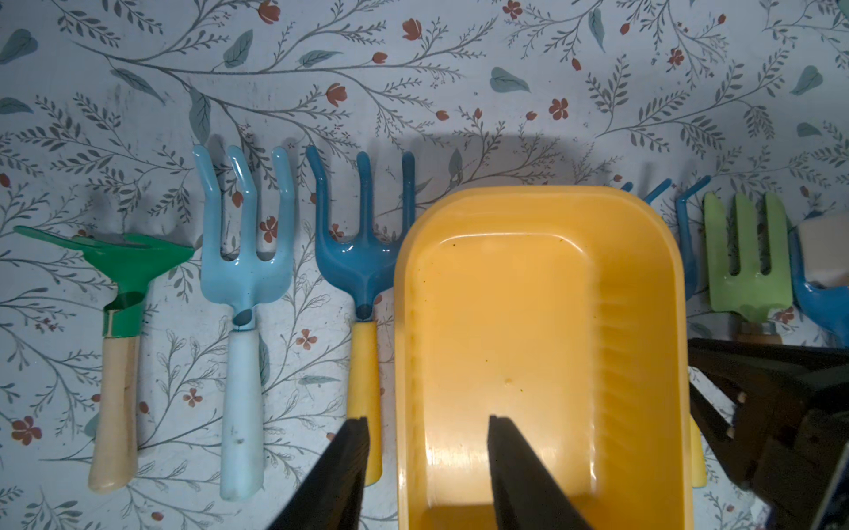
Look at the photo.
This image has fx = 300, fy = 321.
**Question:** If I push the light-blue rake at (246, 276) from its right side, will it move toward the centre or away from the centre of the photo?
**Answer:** Away from the centre.

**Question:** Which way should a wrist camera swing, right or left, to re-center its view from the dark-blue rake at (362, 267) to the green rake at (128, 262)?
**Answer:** Left.

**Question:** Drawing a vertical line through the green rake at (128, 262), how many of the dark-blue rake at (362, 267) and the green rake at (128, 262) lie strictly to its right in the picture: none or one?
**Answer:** One.

